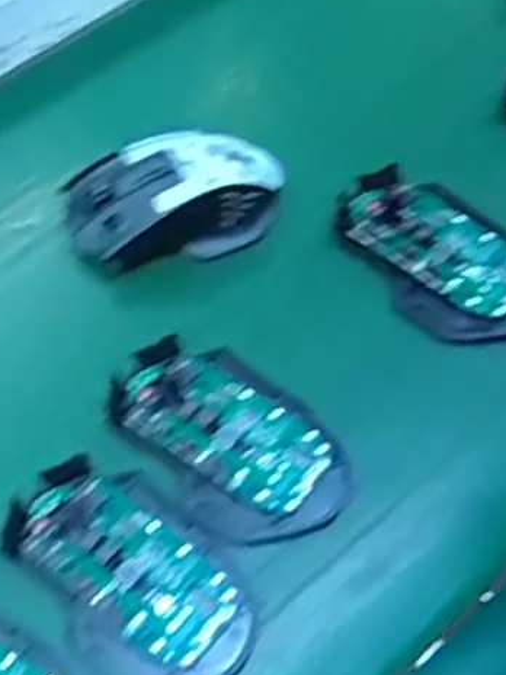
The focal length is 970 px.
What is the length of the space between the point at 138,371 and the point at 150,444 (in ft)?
0.122

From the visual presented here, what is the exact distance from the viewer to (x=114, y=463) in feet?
1.438

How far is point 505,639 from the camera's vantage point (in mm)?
406

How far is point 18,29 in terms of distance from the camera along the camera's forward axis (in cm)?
61.0

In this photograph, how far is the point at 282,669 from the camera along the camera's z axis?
1.312 feet

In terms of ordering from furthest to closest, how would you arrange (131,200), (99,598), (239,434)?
(131,200), (239,434), (99,598)

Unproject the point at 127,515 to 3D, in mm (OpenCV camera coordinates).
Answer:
(-55, 78, 420)

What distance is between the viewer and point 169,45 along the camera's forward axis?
2.361ft

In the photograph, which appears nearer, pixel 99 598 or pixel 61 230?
pixel 99 598

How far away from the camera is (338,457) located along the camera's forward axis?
17.48 inches

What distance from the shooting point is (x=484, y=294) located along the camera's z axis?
0.488m

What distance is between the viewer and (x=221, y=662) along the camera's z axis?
0.391m

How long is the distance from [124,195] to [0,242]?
0.073 m

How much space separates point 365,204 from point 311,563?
190mm

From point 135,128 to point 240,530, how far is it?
16.29 inches

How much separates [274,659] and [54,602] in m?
0.096

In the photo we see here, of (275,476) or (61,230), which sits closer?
(275,476)

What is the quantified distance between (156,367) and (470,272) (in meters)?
0.165

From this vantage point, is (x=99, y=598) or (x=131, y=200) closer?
(x=99, y=598)

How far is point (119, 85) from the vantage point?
730mm

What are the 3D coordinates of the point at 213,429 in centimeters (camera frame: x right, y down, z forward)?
(-1.9, 4.3, 44.4)

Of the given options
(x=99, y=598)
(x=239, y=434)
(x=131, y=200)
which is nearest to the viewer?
(x=99, y=598)

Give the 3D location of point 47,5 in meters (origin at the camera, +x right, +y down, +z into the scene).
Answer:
(-0.132, -0.212, 0.627)
